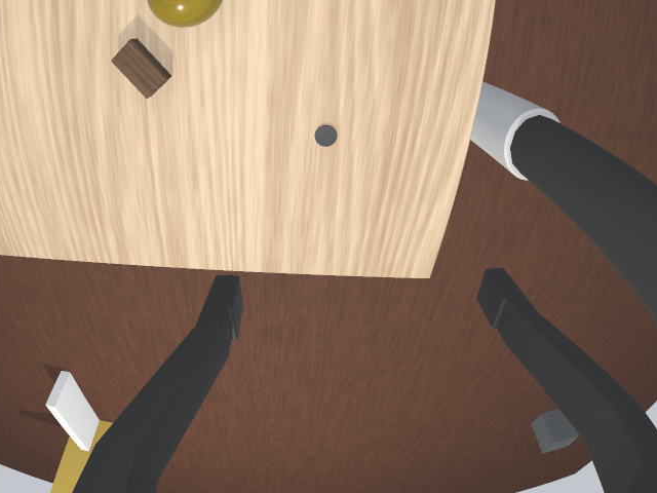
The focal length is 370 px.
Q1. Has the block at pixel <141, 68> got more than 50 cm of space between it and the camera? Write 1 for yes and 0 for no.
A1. 0

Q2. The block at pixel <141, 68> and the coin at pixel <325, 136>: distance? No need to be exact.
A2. Roughly 20 cm in a straight line.

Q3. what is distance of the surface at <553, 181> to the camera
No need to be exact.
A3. It's roughly 30 cm from the lens.

